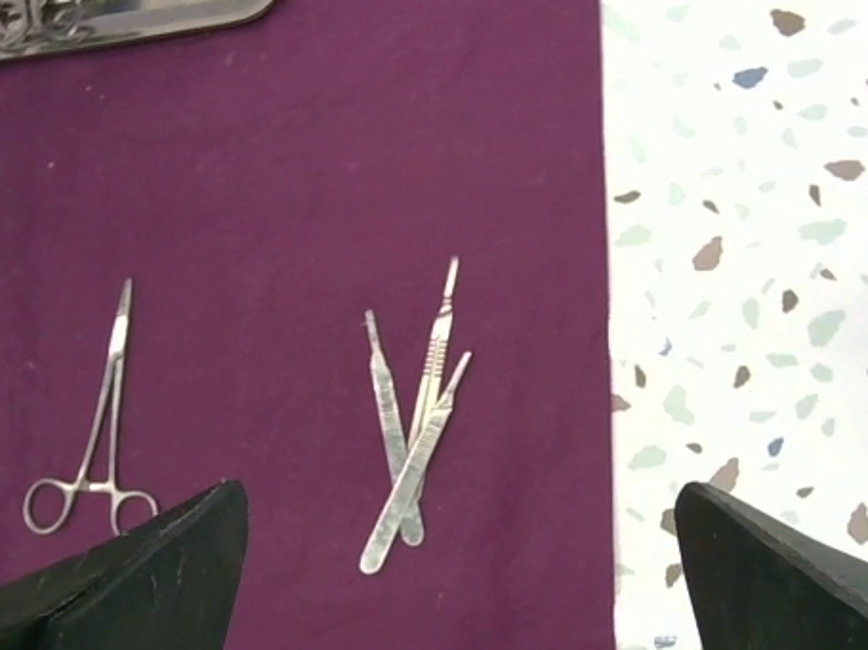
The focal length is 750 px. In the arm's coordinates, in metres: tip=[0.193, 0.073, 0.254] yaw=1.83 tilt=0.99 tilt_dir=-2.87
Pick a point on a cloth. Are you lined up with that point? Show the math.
Cloth: pixel (285, 172)
Where the gripper would land, going straight down: (475, 499)
Error right in the image ≈ -0.102 m
Error up in the image ≈ 0.176 m
Image right, in the arm's axes = (cos(yaw), sin(yaw)) = (cos(1.83), sin(1.83)) = (-0.256, 0.967)
Image up, in the arm's axes = (-sin(yaw), cos(yaw)) = (-0.967, -0.256)
Move = error right · image right + error up · image up = -0.102 · (-0.256, 0.967) + 0.176 · (-0.967, -0.256) = (-0.144, -0.144) m
New position = tip + move = (0.193, 0.073) + (-0.144, -0.144) = (0.049, -0.071) m
Distance to move = √((-0.144)² + (-0.144)²) = 0.204 m
Lined up (within 0.02 m)? 0.204 ≥ 0.02, so no
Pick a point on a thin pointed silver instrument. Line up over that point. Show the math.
Thin pointed silver instrument: pixel (382, 376)
Where the gripper would land, going straight down: (475, 499)
Error right in the image ≈ -0.049 m
Error up in the image ≈ 0.065 m
Image right, in the arm's axes = (cos(yaw), sin(yaw)) = (cos(1.83), sin(1.83)) = (-0.256, 0.967)
Image up, in the arm's axes = (-sin(yaw), cos(yaw)) = (-0.967, -0.256)
Move = error right · image right + error up · image up = -0.049 · (-0.256, 0.967) + 0.065 · (-0.967, -0.256) = (-0.050, -0.064) m
New position = tip + move = (0.193, 0.073) + (-0.050, -0.064) = (0.143, 0.009) m
Distance to move = √((-0.050)² + (-0.064)²) = 0.081 m
Lined up to begin with (within 0.02 m)? 0.081 ≥ 0.02, so no
